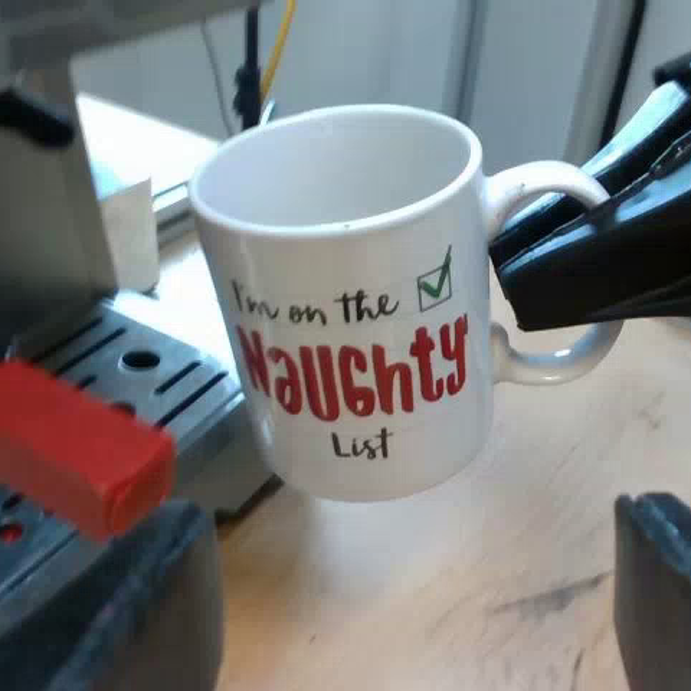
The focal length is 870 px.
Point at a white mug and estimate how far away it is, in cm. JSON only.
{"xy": [398, 327], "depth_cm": 22.9}
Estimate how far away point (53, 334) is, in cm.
44.2
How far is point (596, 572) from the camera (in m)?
0.428
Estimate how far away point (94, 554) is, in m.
0.339
